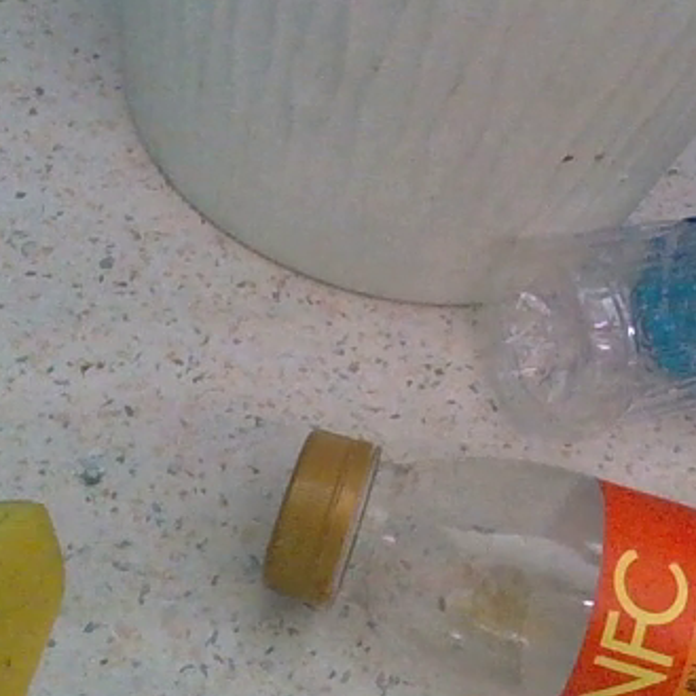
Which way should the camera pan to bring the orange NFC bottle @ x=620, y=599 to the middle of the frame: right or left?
right
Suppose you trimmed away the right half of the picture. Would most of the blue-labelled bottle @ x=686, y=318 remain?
no
